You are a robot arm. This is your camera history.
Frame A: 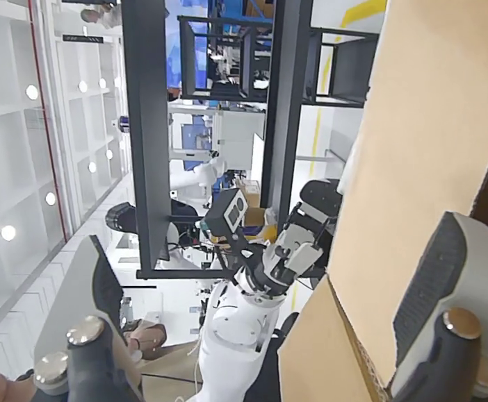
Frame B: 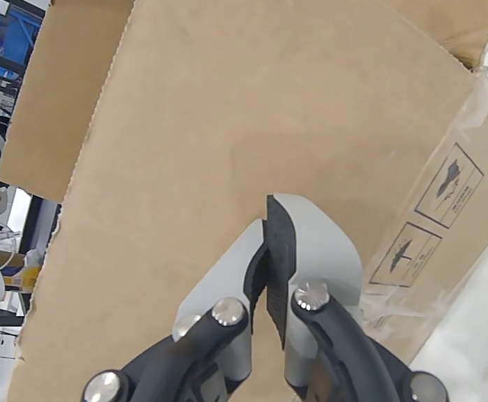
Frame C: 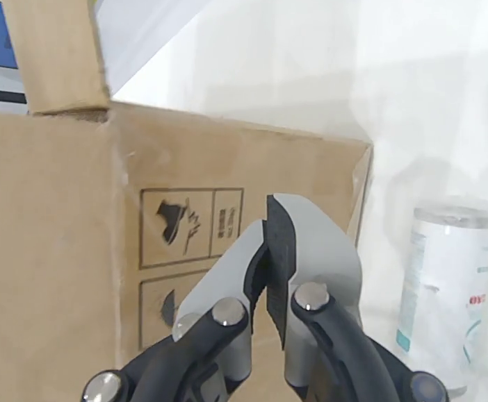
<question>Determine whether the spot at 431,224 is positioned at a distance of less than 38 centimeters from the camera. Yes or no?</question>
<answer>yes</answer>
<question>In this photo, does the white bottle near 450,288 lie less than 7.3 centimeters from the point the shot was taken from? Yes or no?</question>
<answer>no</answer>
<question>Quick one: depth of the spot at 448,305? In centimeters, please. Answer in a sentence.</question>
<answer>Its depth is about 15.0 centimeters.</answer>
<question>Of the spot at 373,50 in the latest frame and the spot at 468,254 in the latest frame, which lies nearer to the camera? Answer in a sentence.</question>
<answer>The spot at 468,254 in the latest frame is the nearer one.</answer>
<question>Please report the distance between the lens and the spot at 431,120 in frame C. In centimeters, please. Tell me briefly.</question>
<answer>About 18.2 centimeters from the camera.</answer>
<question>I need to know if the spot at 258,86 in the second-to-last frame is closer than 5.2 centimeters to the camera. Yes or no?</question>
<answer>no</answer>
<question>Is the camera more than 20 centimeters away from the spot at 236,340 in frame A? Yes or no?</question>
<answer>yes</answer>
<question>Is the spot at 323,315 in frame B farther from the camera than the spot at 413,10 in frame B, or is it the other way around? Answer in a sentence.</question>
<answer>That would be the spot at 413,10 in frame B.</answer>
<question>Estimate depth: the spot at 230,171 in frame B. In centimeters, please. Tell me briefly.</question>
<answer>13.2 centimeters.</answer>
